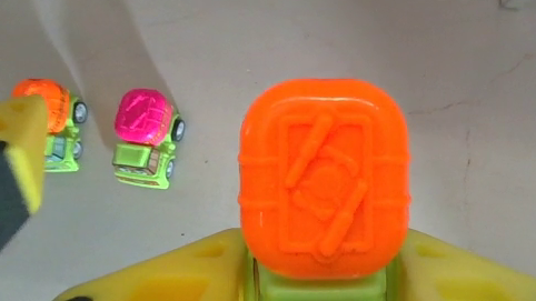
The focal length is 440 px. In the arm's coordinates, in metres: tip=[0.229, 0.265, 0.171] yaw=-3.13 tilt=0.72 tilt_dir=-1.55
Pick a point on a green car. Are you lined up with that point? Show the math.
Green car: pixel (324, 197)
Spot straight below the gripper: (322, 252)
Error right in the image ≈ 0.000 m
Error up in the image ≈ 0.011 m
Image right, in the arm's axes = (cos(yaw), sin(yaw)) = (cos(-3.13), sin(-3.13)) = (-1.000, -0.012)
Image up, in the arm's axes = (-sin(yaw), cos(yaw)) = (0.012, -1.000)
Move = error right · image right + error up · image up = 0.000 · (-1.000, -0.012) + 0.011 · (0.012, -1.000) = (0.000, -0.011) m
Goal = tip + move = (0.229, 0.265) + (0.000, -0.011) = (0.229, 0.254) m
Distance to move = √(0.000² + (-0.011)²) = 0.011 m
Lined up (within 0.02 m)? 0.011 < 0.02, so yes
